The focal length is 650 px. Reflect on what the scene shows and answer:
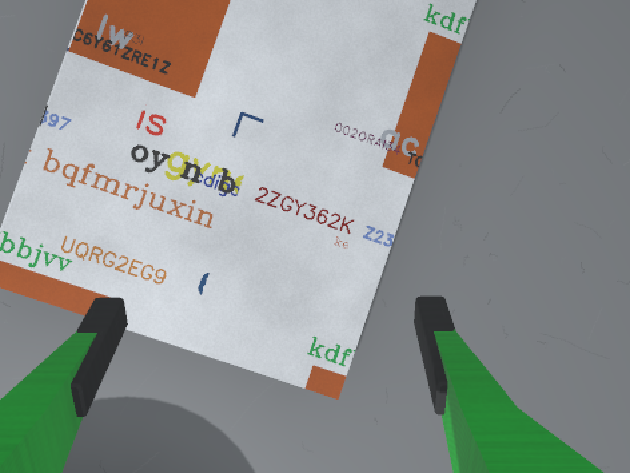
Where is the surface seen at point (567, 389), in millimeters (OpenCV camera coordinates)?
(111, 67, 284)

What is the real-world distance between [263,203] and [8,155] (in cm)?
10.7

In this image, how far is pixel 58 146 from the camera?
9.62 inches

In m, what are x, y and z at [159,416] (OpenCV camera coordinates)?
(-0.064, 0.074, 0.268)

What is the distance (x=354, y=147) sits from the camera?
10.00 inches

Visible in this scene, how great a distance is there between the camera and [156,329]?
0.25 m

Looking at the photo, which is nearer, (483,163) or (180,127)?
(180,127)

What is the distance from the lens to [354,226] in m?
0.25

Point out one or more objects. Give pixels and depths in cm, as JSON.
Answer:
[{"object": "book", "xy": [235, 156], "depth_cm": 25.0}]

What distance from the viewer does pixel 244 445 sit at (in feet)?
0.89

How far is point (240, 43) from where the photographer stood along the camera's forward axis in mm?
250

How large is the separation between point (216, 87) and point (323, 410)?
14.0cm

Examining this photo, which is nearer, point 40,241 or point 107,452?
point 40,241

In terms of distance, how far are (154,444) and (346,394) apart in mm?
82

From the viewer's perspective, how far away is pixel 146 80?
247mm

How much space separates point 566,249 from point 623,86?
77 mm

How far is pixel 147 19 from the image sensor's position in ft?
0.81
